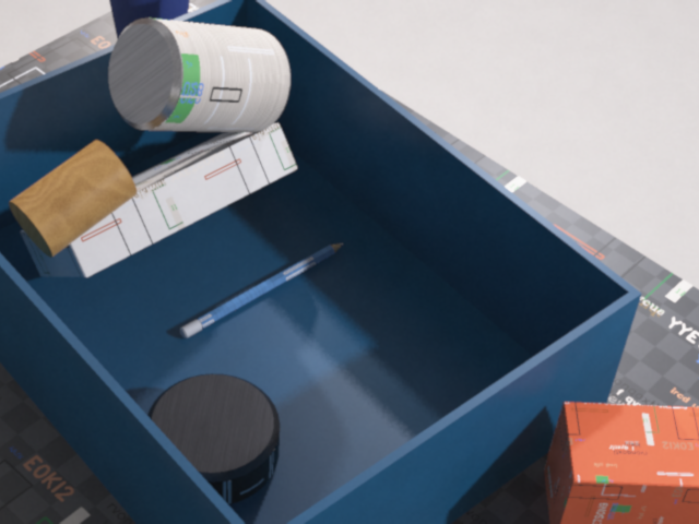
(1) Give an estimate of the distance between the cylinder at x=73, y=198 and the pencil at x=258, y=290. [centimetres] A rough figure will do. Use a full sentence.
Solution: The straight-line distance between the cylinder at x=73, y=198 and the pencil at x=258, y=290 is 17 centimetres.
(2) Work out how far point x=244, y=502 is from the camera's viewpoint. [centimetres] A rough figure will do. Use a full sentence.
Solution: Along the camera's viewing axis, point x=244, y=502 is 85 centimetres out.
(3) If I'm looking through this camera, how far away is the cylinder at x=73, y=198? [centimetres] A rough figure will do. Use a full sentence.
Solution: Seen from the camera, the cylinder at x=73, y=198 lies at a depth of 86 centimetres.
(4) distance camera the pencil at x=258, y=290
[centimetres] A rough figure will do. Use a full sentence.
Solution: The picture puts the pencil at x=258, y=290 at a depth of 97 centimetres.
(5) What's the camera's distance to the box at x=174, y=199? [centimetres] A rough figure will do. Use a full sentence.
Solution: Relative to the camera, the box at x=174, y=199 sits at a depth of 94 centimetres.
